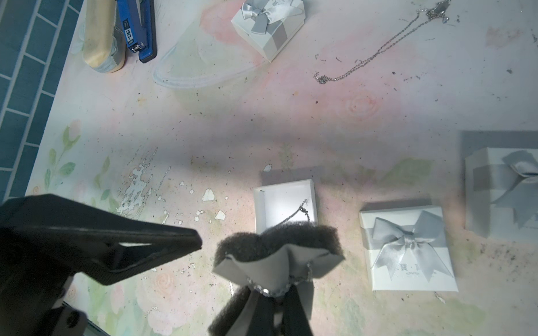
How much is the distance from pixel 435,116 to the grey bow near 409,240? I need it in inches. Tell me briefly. The distance is about 5.4 in.
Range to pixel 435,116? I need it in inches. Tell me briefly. I'd estimate 8.6 in.
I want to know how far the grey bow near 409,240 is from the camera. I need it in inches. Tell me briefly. 7.4 in from the camera.
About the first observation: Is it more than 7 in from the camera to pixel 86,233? no
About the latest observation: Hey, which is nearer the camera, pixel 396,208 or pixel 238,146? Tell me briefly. I'd say pixel 396,208.
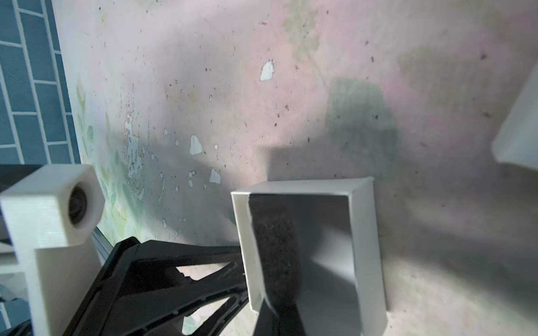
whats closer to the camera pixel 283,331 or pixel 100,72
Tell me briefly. Should be pixel 283,331.
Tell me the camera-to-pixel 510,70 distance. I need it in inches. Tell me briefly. 2.9 in or so.
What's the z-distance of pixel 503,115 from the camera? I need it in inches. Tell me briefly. It's roughly 3.0 in from the lens.
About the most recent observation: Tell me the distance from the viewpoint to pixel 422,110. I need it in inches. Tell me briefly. I'd say 3.5 in.
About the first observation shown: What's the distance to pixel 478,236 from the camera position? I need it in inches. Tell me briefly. It's about 7.5 in away.
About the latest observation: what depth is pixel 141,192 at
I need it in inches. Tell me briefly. Looks like 12.2 in.
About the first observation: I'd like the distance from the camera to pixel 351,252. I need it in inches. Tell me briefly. I'd say 8.8 in.
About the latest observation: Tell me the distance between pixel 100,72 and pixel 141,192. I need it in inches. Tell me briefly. Roughly 7.0 in in a straight line.
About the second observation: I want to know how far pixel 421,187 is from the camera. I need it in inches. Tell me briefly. About 3.7 in from the camera.
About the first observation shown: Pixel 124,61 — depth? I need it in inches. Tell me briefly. 15.7 in from the camera.
